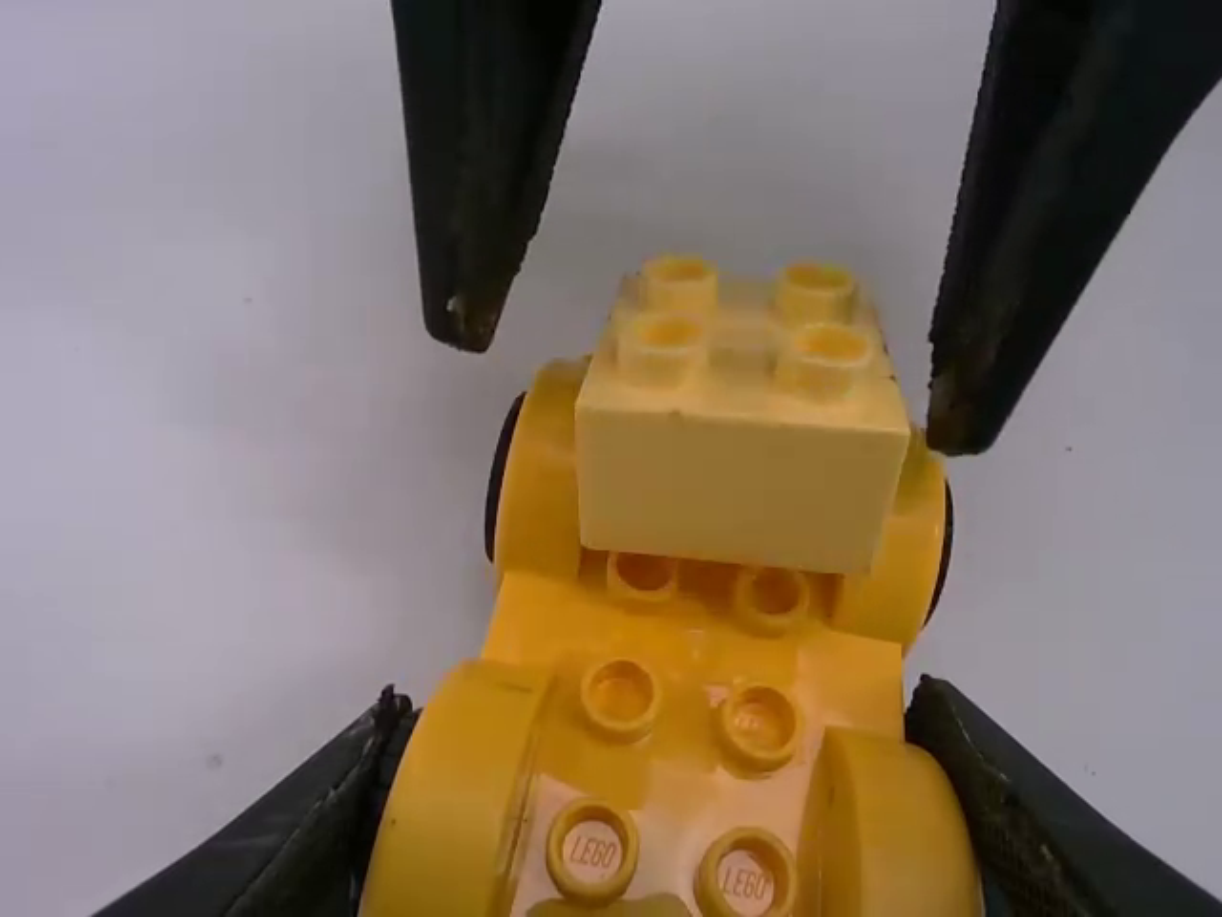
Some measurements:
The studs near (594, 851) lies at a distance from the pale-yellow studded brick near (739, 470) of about four centimetres.
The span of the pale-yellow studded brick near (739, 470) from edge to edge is three centimetres.
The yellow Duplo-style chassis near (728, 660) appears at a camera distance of nine centimetres.
